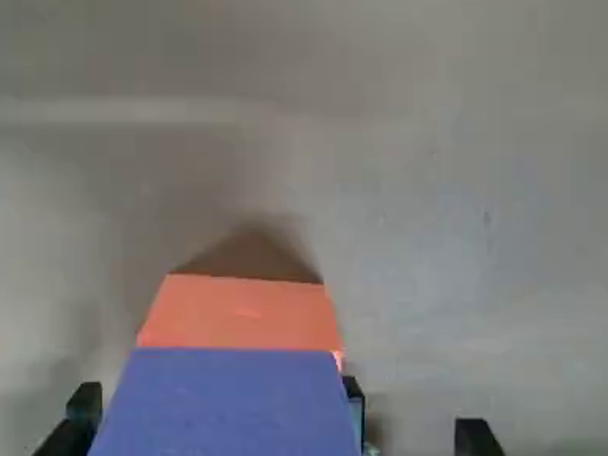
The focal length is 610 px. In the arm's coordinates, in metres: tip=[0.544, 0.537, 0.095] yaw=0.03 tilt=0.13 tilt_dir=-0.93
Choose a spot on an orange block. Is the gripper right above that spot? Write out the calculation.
Orange block: pixel (197, 310)
Spot straight below the gripper: (279, 423)
Gap right in the picture ~ -0.026 m
Gap up in the picture ~ 0.013 m
Picture right, in the arm's axes = (cos(yaw), sin(yaw)) = (cos(0.03), sin(0.03)) = (1.000, 0.030)
Picture up, in the arm's axes = (-sin(yaw), cos(yaw)) = (-0.030, 1.000)
Move = gap right * picture right + gap up * picture up = -0.026 * (1.000, 0.030) + 0.013 * (-0.030, 1.000) = (-0.026, 0.012) m
Target = tip + move = (0.544, 0.537) + (-0.026, 0.012) = (0.518, 0.549) m
Length of the move = sqrt((-0.026)**2 + 0.012**2) = 0.029 m
Lined up (within 0.02 m)? 0.029 >= 0.02, so no
